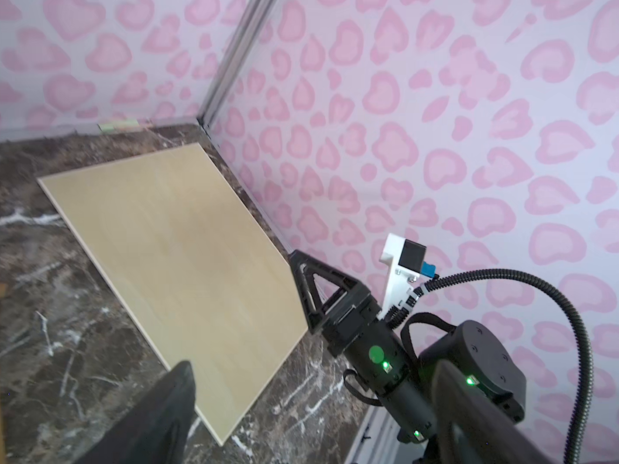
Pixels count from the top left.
Query: What is the true length of the large wooden board, not its size in pixels? No need to be exact.
Result: 18 in
Query: What's the z-distance of the large wooden board from the camera? No need to be exact.
Result: 20 in
Query: Estimate the large wooden board's real width, not how big it looks in the image. No need to be exact.
Result: 11 in
